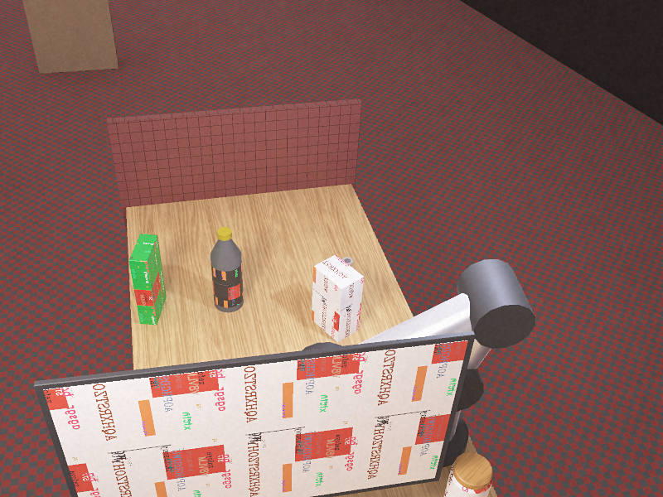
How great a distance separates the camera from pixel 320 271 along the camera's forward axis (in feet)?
4.78

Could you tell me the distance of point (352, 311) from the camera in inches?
58.77

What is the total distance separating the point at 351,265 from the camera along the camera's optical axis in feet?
5.61

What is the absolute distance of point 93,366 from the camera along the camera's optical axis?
245.9 cm

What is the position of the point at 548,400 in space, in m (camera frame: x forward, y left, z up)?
(2.434, -0.740, -0.519)

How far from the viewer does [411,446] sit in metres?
1.08

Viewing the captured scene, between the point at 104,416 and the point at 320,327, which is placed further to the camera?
the point at 320,327

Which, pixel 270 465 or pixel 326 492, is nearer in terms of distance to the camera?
pixel 270 465

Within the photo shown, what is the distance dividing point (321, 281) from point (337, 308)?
6.5 centimetres

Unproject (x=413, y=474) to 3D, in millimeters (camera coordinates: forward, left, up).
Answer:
(1127, -129, -357)

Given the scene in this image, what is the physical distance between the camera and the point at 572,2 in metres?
4.34

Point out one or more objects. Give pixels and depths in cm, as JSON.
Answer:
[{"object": "bottle", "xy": [226, 272], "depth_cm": 150.0}, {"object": "jar", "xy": [469, 476], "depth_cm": 115.4}]

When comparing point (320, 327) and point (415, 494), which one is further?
point (320, 327)

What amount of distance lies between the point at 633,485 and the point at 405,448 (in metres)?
1.45

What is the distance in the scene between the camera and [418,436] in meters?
1.06

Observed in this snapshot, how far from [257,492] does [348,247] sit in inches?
31.58

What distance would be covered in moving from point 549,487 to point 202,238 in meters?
1.30

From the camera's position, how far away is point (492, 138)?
12.384 feet
